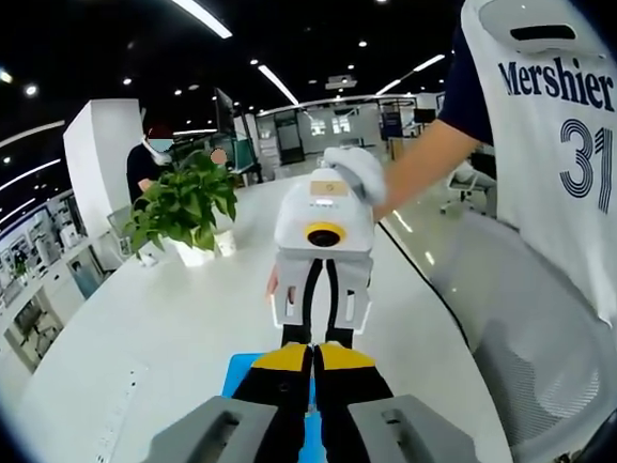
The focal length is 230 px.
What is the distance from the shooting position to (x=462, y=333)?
0.276 metres

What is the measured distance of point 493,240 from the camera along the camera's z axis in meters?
0.280

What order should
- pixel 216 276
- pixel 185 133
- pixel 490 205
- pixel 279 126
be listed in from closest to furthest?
pixel 216 276 → pixel 490 205 → pixel 185 133 → pixel 279 126

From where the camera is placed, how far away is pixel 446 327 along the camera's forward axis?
0.295 metres

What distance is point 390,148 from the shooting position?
5237mm

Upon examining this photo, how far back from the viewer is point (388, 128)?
207.84 inches

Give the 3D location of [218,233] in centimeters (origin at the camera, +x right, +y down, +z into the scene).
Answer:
(-27.4, 0.5, 65.2)

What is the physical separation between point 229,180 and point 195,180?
0.337ft

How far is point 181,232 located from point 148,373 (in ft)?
1.170

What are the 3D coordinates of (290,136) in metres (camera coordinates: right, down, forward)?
(-0.466, -2.447, 5.421)

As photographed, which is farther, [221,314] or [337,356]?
[221,314]

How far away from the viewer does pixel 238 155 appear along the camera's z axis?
1.660 metres

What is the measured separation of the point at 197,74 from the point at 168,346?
13.413 ft

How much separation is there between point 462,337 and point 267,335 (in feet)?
1.094

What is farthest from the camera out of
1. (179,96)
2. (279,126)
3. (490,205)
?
(279,126)

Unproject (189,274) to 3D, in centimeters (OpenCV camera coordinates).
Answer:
(-36.6, 12.8, 61.7)

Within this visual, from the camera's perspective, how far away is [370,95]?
5056 millimetres

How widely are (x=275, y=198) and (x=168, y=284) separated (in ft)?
2.546

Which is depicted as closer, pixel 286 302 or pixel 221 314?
pixel 286 302

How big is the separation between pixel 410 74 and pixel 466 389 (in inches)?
229.34

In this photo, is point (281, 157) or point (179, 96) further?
point (281, 157)

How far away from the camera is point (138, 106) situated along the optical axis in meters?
2.348

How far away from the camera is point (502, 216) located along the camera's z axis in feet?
0.895
